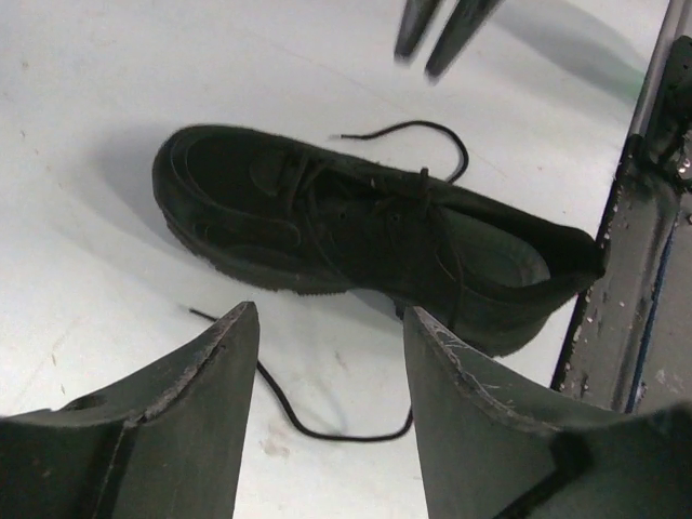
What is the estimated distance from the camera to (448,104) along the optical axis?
0.42 m

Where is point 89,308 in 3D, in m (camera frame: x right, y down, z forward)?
(-0.162, 0.031, 0.287)

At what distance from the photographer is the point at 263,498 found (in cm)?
28.0

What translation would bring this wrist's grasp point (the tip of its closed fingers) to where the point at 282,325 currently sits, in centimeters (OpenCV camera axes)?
(-3.7, 2.7, 16.7)

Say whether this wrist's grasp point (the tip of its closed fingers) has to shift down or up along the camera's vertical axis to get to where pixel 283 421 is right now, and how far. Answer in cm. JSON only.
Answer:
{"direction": "down", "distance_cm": 8.6}

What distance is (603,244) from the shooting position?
0.41 m

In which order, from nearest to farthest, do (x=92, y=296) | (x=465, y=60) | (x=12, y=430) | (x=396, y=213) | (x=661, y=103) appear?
(x=12, y=430) → (x=396, y=213) → (x=92, y=296) → (x=465, y=60) → (x=661, y=103)

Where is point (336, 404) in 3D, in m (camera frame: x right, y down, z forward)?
(-0.006, 0.097, 0.310)

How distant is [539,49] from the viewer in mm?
475

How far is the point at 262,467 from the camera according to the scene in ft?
0.94

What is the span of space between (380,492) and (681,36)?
1.910ft

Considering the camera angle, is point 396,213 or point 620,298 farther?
point 620,298

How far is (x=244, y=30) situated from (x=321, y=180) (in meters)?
0.20

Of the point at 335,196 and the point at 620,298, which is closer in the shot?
the point at 335,196

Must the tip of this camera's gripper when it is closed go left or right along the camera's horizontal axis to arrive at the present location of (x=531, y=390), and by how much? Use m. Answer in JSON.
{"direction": "right", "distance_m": 0.039}

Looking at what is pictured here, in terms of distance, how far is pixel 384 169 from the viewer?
275 millimetres

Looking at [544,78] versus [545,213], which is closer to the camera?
[545,213]

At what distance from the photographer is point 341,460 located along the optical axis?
0.982 ft

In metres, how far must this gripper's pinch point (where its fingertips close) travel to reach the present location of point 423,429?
0.05

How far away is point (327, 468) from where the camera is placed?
29.5 centimetres

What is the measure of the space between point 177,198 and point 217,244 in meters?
0.04

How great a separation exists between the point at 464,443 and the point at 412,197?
0.606ft

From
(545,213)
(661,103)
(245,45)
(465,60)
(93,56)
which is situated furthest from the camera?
(661,103)

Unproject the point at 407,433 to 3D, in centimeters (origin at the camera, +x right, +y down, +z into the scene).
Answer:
(4.1, 11.8, 31.6)

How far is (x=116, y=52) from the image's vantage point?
0.35 m

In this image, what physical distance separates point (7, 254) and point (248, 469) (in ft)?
0.66

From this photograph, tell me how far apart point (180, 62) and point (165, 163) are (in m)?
0.14
